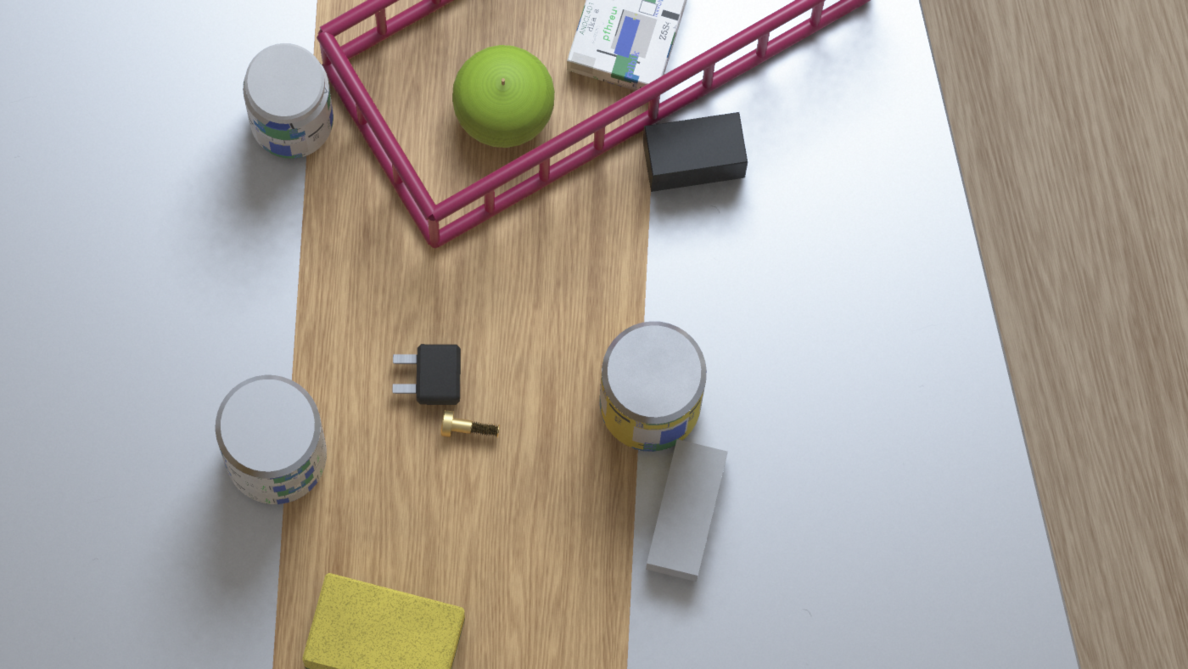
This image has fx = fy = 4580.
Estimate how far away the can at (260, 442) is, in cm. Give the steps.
Actual span: about 7.2 cm
Endpoints: (222, 455), (321, 423)
Apparent span = sqrt((321 - 222)^2 + (455 - 423)^2) = 104 px
Depth = focal length * actual span / apparent span = 4580 * 7.2 / 104 = 317.1 cm
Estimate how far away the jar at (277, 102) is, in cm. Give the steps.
Actual span: about 6.0 cm
Endpoints: (246, 107), (329, 94)
Apparent span = sqrt((329 - 246)^2 + (107 - 94)^2) = 84 px
Depth = focal length * actual span / apparent span = 4580 * 6.0 / 84 = 327.1 cm
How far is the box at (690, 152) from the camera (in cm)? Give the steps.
Actual span: about 7.2 cm
Endpoints: (646, 159), (744, 144)
Apparent span = sqrt((744 - 646)^2 + (159 - 144)^2) = 99 px
Depth = focal length * actual span / apparent span = 4580 * 7.2 / 99 = 333.1 cm
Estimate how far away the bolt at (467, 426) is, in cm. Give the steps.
Actual span: about 4.1 cm
Endpoints: (442, 423), (498, 431)
Apparent span = sqrt((498 - 442)^2 + (431 - 423)^2) = 57 px
Depth = focal length * actual span / apparent span = 4580 * 4.1 / 57 = 329.4 cm
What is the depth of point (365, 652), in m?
3.256
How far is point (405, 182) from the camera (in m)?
3.277
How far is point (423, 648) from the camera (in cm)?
325.7
